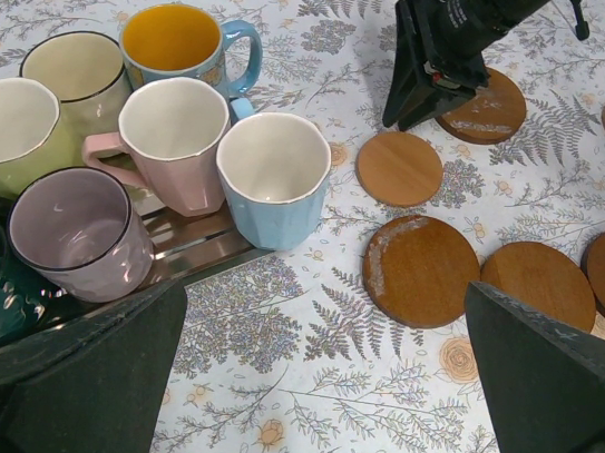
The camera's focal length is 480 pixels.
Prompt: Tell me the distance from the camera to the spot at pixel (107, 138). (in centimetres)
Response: 38.4 cm

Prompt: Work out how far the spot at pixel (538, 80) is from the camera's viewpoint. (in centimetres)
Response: 56.1 cm

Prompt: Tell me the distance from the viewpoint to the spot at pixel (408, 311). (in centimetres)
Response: 41.9 cm

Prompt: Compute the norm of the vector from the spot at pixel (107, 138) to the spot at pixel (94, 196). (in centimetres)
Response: 5.1 cm

